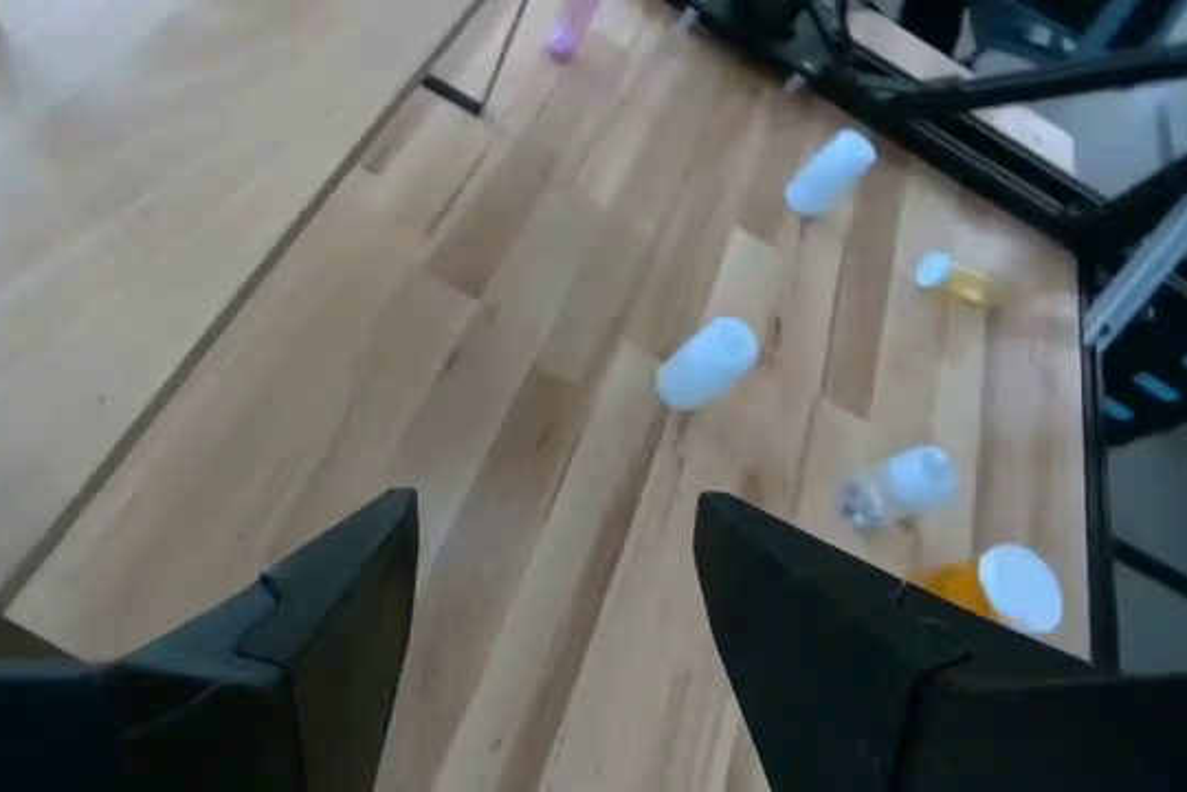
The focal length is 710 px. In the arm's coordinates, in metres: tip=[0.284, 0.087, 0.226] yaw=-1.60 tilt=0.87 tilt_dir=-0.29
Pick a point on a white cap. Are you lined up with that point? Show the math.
White cap: at (1016, 575)
Spot straight below the gripper: (368, 687)
Gap right in the picture ≈ 0.324 m
Gap up in the picture ≈ 0.058 m
Picture right, in the arm's axes = (cos(yaw), sin(yaw)) = (cos(-1.60), sin(-1.60)) = (-0.029, -1.000)
Picture up, in the arm's axes = (-sin(yaw), cos(yaw)) = (1.000, -0.029)
Move = gap right * picture right + gap up * picture up = 0.324 * (-0.029, -1.000) + 0.058 * (1.000, -0.029) = (0.049, -0.326) m
New position = tip + move = (0.284, 0.087) + (0.049, -0.326) = (0.333, -0.239) m
Length of the move = sqrt(0.049^2 + (-0.326)^2) = 0.330 m
Lined up (within 0.02 m)? 0.330 >= 0.02, so no
